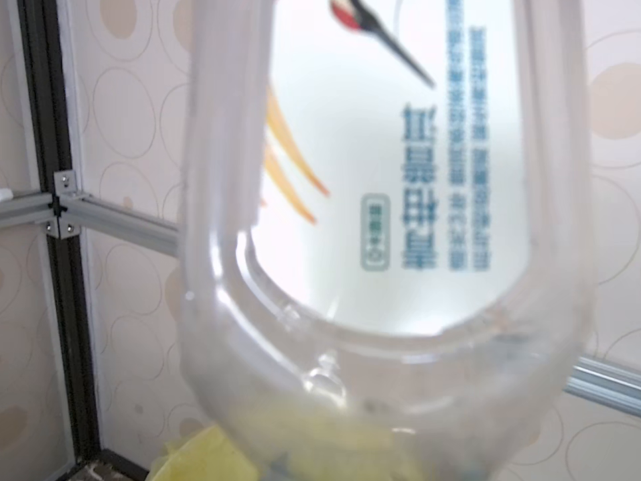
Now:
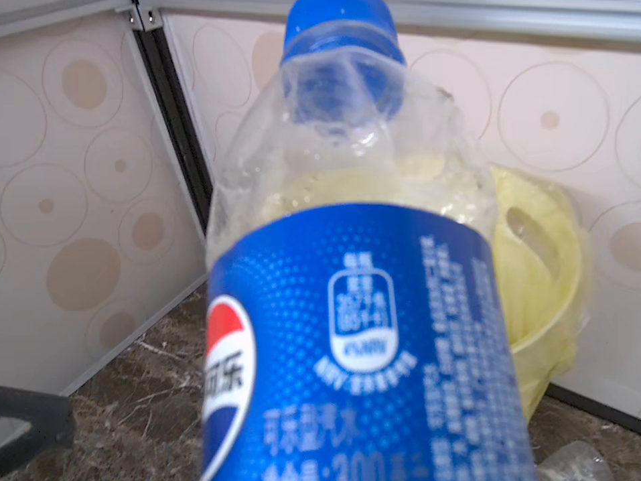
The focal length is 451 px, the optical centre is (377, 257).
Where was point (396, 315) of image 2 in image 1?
out of view
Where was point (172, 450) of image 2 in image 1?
out of view
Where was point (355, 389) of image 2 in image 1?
out of view
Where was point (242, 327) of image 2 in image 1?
moved
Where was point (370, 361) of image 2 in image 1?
out of view
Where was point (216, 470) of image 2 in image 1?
moved
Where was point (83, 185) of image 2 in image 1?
out of view
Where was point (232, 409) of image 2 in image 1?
moved
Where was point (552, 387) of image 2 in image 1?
out of view
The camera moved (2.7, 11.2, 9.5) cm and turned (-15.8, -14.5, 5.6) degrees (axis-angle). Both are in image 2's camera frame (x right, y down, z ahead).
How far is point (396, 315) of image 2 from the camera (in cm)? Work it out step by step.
Match in image 1: out of view, so can't triangulate
Depth ≈ 6.3 cm
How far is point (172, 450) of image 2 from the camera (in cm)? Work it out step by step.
Match in image 1: out of view, so can't triangulate
Depth ≈ 55.1 cm
